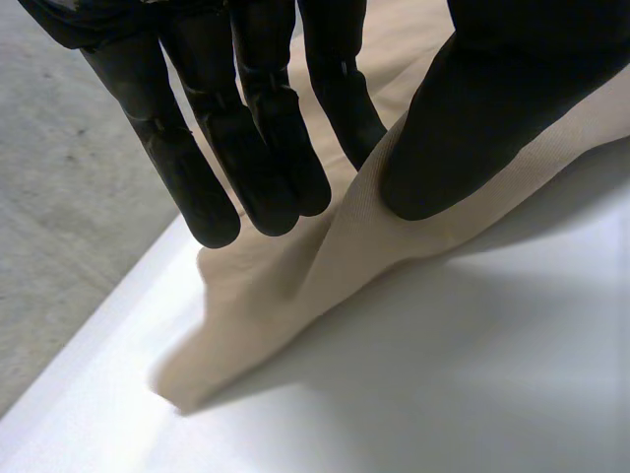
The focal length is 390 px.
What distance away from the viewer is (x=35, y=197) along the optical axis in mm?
472

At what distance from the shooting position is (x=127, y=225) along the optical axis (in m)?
0.539

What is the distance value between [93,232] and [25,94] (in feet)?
0.615

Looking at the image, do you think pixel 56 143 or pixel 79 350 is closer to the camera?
pixel 79 350

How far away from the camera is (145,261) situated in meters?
0.514

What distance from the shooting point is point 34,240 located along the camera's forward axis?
46.5 cm

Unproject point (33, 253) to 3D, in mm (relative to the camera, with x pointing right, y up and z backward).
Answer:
(-341, -17, -463)

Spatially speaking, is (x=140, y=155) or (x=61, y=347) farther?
(x=140, y=155)

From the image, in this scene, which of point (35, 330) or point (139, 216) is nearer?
point (35, 330)

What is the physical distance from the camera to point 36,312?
1.498ft

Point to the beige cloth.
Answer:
(295, 286)

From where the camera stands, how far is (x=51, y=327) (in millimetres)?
464

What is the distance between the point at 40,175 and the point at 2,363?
0.733ft

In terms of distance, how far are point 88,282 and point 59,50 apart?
31.2 cm

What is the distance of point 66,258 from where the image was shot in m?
0.484

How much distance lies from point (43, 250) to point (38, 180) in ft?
0.288

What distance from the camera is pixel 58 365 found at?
42.4 centimetres

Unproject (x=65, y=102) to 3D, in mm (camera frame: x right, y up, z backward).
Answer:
(-332, 181, -508)
